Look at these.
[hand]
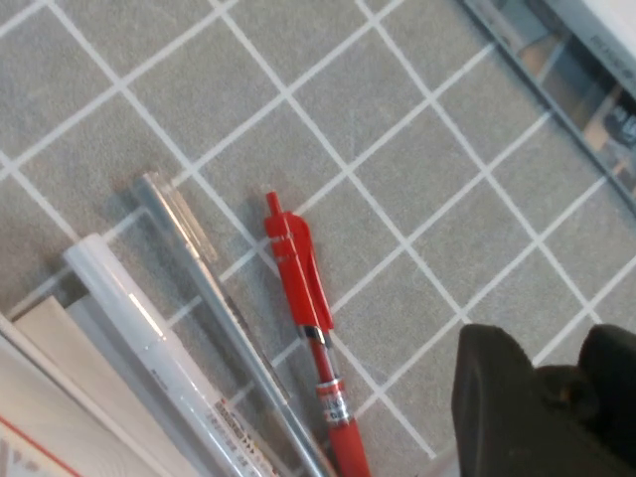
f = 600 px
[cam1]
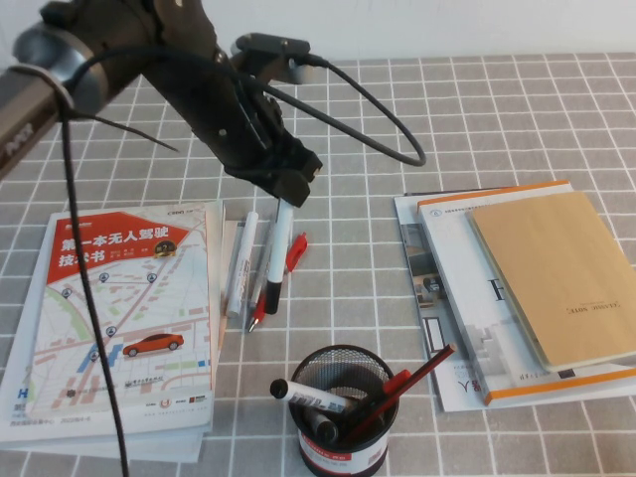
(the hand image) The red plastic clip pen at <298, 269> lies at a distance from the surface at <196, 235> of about 0.04 meters.
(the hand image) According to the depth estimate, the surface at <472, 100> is 0.25 meters from the camera.
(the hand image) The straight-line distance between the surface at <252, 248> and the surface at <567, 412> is 0.16 meters.
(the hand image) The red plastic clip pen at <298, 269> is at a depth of 0.23 meters.
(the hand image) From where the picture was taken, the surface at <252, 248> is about 0.23 meters away.
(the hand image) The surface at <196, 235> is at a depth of 0.22 meters.
